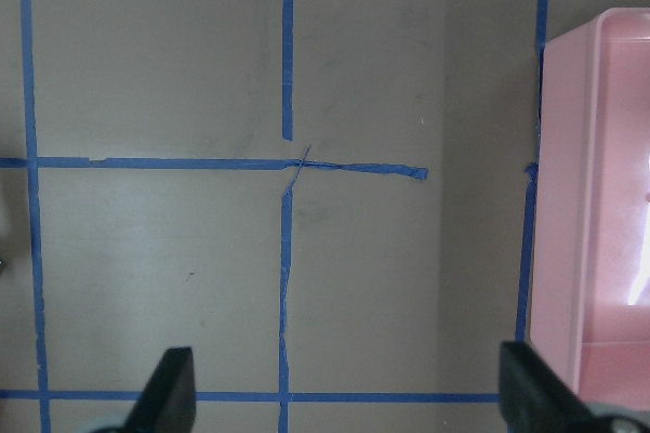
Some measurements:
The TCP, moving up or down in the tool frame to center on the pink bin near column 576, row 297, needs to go 6.5 cm down.
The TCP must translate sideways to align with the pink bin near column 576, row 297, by 20.3 cm to the right.
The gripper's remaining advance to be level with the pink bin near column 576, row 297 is 23.7 cm.
